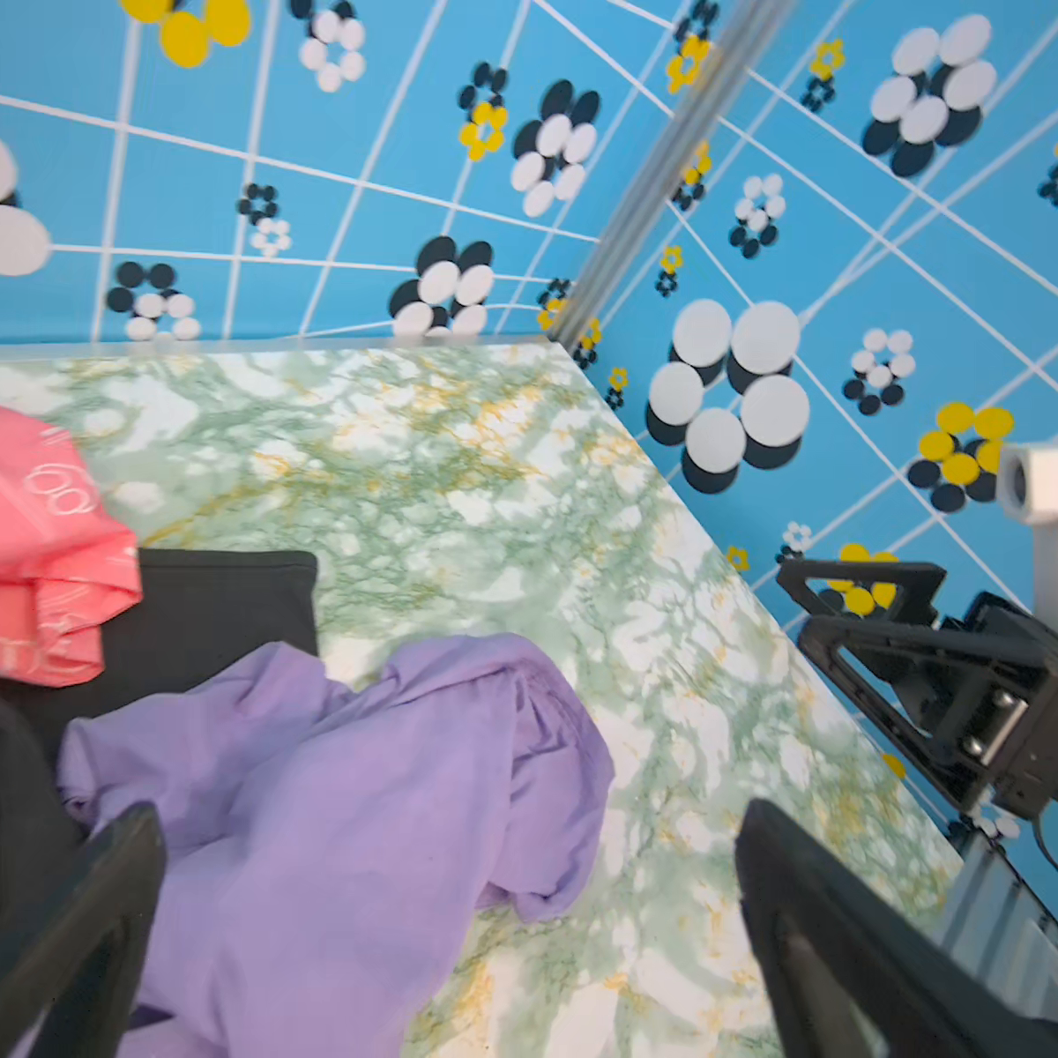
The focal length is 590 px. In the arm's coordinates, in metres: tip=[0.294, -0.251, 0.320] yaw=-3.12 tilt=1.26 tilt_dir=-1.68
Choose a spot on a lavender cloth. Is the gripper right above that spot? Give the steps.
Lavender cloth: at (396, 806)
Spot straight below the gripper: (228, 1003)
Offset right in the image ≈ 0.079 m
Offset up in the image ≈ 0.089 m
Image right, in the arm's axes = (cos(yaw), sin(yaw)) = (cos(-3.12), sin(-3.12)) = (-1.000, -0.022)
Image up, in the arm's axes = (-sin(yaw), cos(yaw)) = (0.022, -1.000)
Move = offset right × image right + offset up × image up = 0.079 × (-1.000, -0.022) + 0.089 × (0.022, -1.000) = (-0.077, -0.091) m
Target = tip + move = (0.294, -0.251) + (-0.077, -0.091) = (0.217, -0.342) m
Length of the move = √((-0.077)² + (-0.091)²) = 0.119 m
Lined up (within 0.02 m)? 0.119 ≥ 0.02, so no
